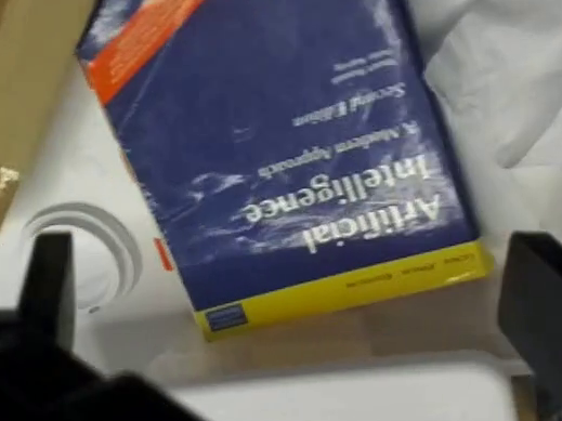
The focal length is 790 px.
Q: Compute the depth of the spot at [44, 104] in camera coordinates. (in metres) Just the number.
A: 0.461
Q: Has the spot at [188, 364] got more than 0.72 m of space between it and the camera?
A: No
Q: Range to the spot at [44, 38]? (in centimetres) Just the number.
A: 44.0
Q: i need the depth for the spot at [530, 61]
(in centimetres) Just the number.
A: 44.8
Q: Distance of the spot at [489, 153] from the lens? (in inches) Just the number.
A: 18.9
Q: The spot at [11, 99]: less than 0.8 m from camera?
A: Yes
